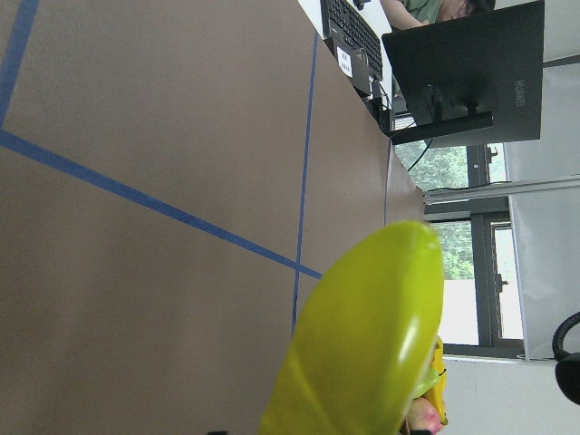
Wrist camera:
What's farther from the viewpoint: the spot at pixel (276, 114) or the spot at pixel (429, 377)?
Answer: It would be the spot at pixel (429, 377).
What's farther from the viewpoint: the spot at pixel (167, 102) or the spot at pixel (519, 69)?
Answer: It would be the spot at pixel (519, 69).
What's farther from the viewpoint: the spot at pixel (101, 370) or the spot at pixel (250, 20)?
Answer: It would be the spot at pixel (250, 20).
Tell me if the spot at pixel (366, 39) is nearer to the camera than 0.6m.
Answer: No
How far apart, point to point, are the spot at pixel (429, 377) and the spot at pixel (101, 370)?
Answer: 0.741m
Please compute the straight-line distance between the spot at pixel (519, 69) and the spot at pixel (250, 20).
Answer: My estimate is 0.723m.
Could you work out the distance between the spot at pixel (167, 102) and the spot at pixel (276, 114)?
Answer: 0.199m
